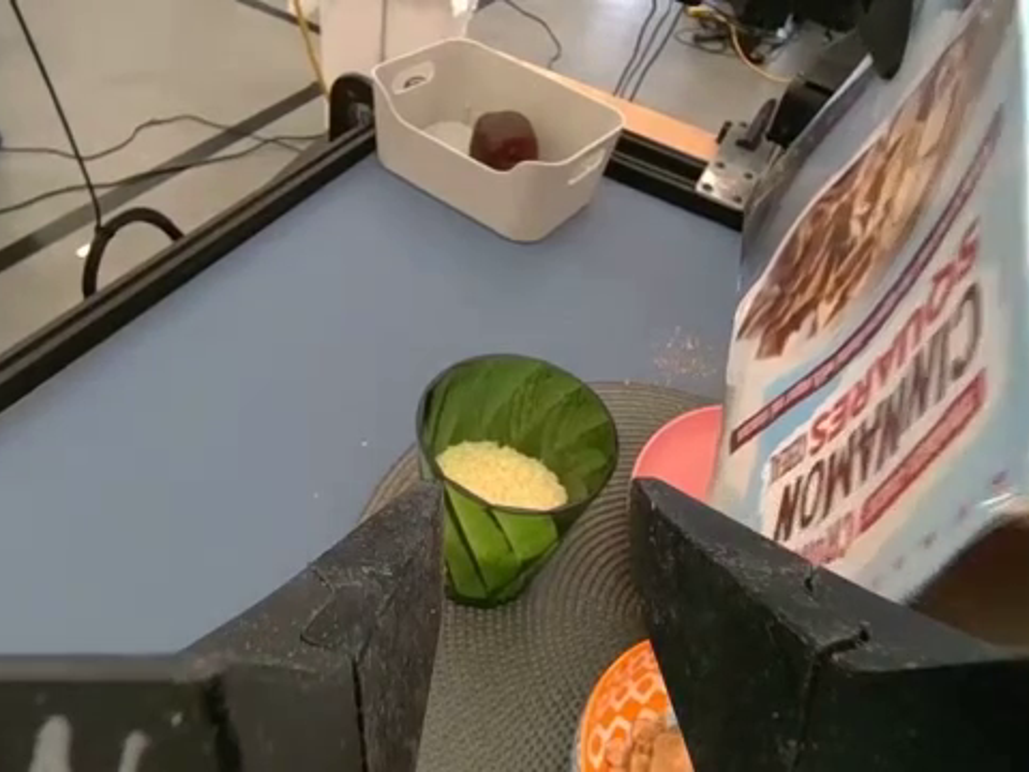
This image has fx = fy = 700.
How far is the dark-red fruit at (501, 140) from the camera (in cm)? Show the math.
Real span ≈ 5.8 cm
Endpoints: (472, 140), (537, 140)
Span in pixels = 537 − 472 = 65 px
Depth = focal length × real span ÷ span in pixels = 700 × 5.8 ÷ 65 = 62.5 cm
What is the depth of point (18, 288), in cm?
159.0
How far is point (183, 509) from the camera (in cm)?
38.4
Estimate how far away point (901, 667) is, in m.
0.049
